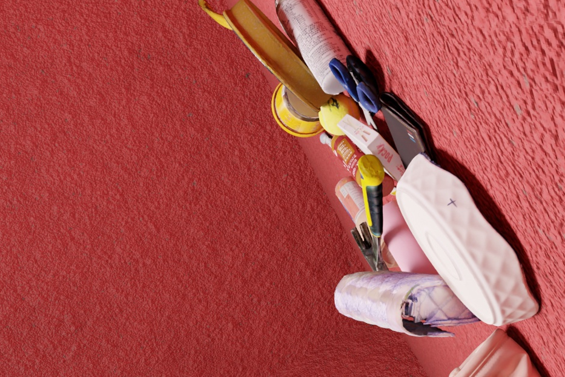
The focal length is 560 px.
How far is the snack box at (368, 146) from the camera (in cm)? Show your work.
Endpoints: (344, 116), (402, 174)
Physical size ≈ 11.7 cm
Size in the image = sqrt((402 - 344)^2 + (174 - 116)^2) = 82 px
Depth = focal length * physical size / size in the image = 560 * 11.7 / 82 = 79.9 cm
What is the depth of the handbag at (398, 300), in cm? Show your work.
Endpoints: (335, 306), (477, 318)
Physical size ≈ 19.2 cm
Size in the image = sqrt((477 - 335)^2 + (318 - 306)^2) = 143 px
Depth = focal length * physical size / size in the image = 560 * 19.2 / 143 = 75.2 cm
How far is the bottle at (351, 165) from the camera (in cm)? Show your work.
Endpoints: (331, 139), (390, 194)
Physical size ≈ 13.6 cm
Size in the image = sqrt((390 - 331)^2 + (194 - 139)^2) = 81 px
Depth = focal length * physical size / size in the image = 560 * 13.6 / 81 = 94.0 cm
